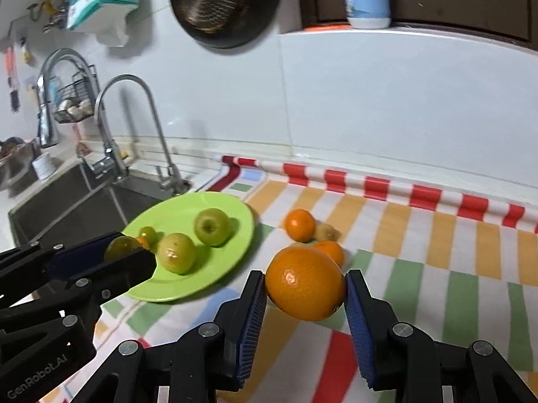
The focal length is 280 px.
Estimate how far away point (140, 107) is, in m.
0.588
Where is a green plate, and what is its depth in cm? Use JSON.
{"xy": [175, 215], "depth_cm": 41.7}
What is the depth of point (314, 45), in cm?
34.6
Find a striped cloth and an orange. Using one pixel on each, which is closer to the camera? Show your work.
Striped cloth: pixel (294, 389), depth ≈ 19.9 cm
Orange: pixel (304, 282), depth ≈ 10.7 cm
Comparison: 10.7 < 19.9
Answer: orange
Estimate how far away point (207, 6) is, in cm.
32.2
